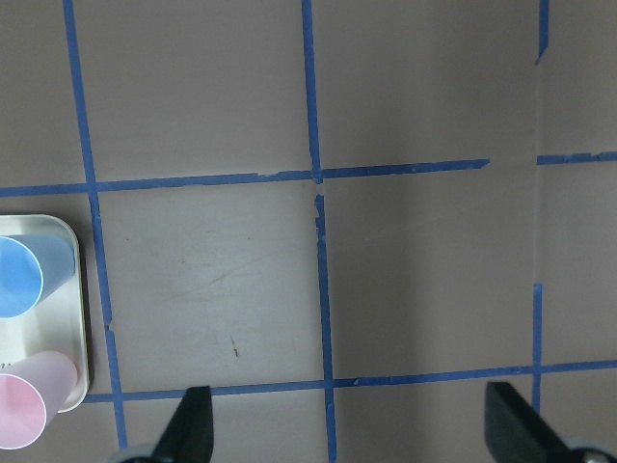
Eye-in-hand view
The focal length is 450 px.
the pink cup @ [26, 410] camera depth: 46.7 centimeters
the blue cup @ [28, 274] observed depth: 47.3 centimeters
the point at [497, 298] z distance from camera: 50.3 centimeters
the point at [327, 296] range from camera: 49.9 centimeters
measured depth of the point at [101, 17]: 45.1 centimeters
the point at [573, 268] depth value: 50.0 centimeters
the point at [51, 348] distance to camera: 49.8 centimeters
